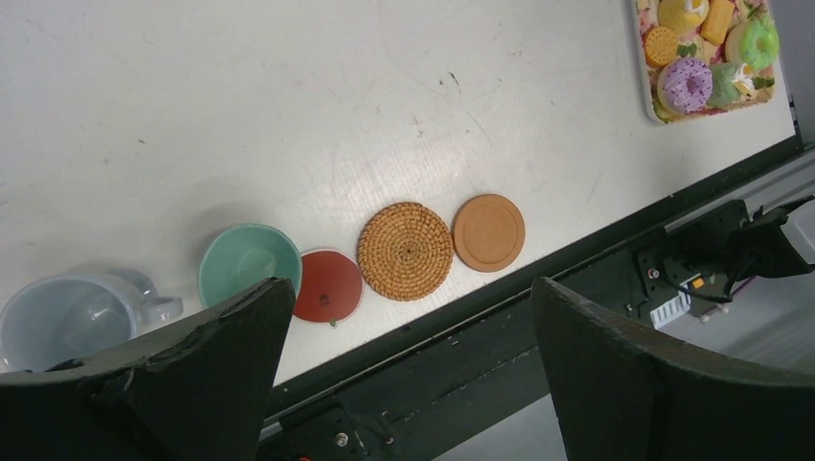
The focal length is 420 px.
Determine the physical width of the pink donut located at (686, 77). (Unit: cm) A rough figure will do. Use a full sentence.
The pink donut located at (686, 77) is roughly 7 centimetres across.
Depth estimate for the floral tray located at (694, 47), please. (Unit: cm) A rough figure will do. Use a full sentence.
In camera coordinates, the floral tray located at (694, 47) has a depth of 54 centimetres.
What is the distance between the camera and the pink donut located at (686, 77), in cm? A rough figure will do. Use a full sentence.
The depth of the pink donut located at (686, 77) is 51 centimetres.
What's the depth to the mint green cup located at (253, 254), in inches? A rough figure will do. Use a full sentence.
The mint green cup located at (253, 254) is at a depth of 16 inches.
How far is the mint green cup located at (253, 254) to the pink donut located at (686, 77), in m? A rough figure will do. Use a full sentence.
The pink donut located at (686, 77) lies at a distance from the mint green cup located at (253, 254) of about 0.55 metres.
